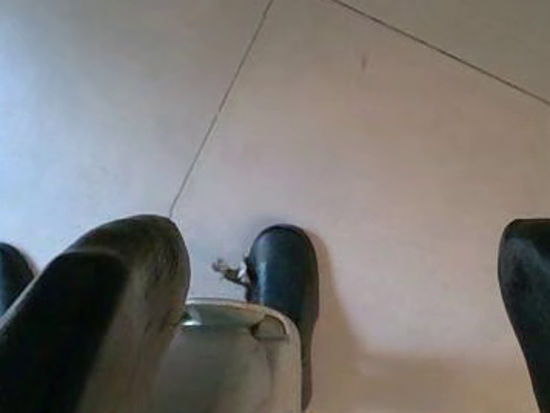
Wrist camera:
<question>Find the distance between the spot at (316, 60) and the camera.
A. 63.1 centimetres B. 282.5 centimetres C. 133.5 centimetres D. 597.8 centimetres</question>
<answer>A</answer>
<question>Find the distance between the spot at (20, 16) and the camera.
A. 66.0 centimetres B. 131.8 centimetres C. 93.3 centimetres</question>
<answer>A</answer>
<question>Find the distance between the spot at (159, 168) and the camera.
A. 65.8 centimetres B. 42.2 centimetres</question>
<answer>A</answer>
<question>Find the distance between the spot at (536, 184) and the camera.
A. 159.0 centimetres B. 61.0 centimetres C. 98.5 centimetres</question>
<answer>B</answer>
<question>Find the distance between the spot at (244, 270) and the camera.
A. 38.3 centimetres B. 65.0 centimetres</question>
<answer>B</answer>
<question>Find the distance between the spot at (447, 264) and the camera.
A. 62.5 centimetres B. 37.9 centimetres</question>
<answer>A</answer>
